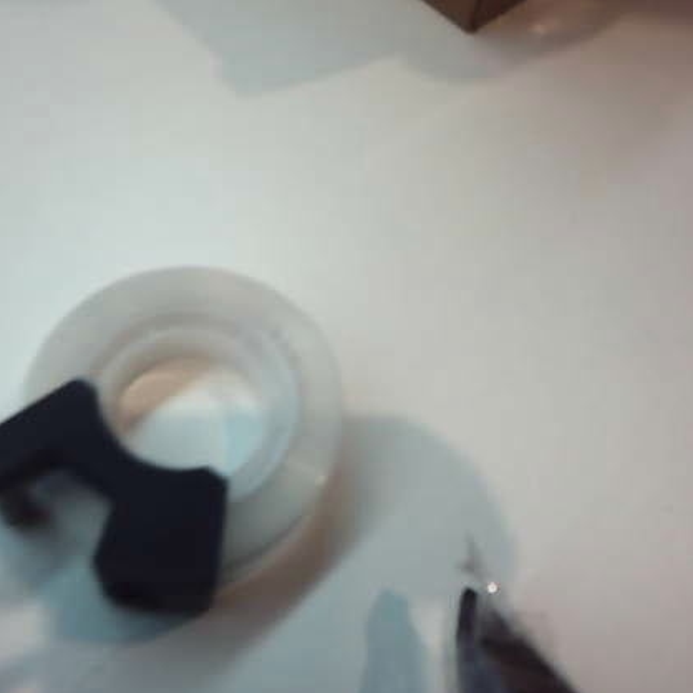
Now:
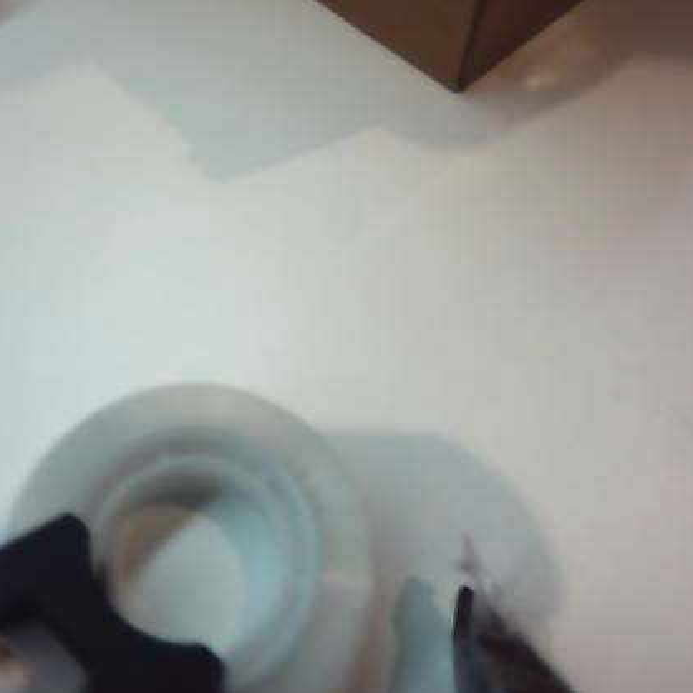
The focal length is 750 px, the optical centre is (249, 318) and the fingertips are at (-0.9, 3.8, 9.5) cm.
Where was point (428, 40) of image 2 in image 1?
out of view
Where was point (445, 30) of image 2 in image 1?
out of view
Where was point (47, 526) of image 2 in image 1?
[60, 389]
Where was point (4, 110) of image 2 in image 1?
[48, 21]
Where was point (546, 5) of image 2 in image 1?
out of view
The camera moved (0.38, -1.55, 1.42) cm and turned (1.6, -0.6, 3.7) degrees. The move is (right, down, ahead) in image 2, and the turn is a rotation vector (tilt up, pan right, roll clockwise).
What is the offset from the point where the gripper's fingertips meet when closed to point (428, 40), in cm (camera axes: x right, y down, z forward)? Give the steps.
Same point in image 1: out of view, so can't triangulate
Depth ≈ 15.3 cm
Right of the camera = (x − centre x) × depth ÷ focal length = (428 − 249) × 15.3 ÷ 750 = 3.7 cm
Down from the camera = (y − centre y) × depth ÷ focal length = (40 − 318) × 15.3 ÷ 750 = -5.7 cm
Offset = (right, down, depth) − fingertips = (3.7, -5.7, 15.3) − (-0.9, 3.8, 9.5) = (4.6, -9.5, 5.8) cm
If I closed now, would that point be between the fingertips? no
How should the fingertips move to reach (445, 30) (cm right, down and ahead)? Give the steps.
Same point in image 1: out of view, so can't triangulate
Depth ≈ 14.9 cm
Right of the camera = (x − centre x) × depth ÷ focal length = (445 − 249) × 14.9 ÷ 750 = 3.9 cm
Down from the camera = (y − centre y) × depth ÷ focal length = (30 − 318) × 14.9 ÷ 750 = -5.7 cm
Offset = (right, down, depth) − fingertips = (3.9, -5.7, 14.9) − (-0.9, 3.8, 9.5) = (4.8, -9.5, 5.4) cm
If I closed now, would that point be between the fingertips? no
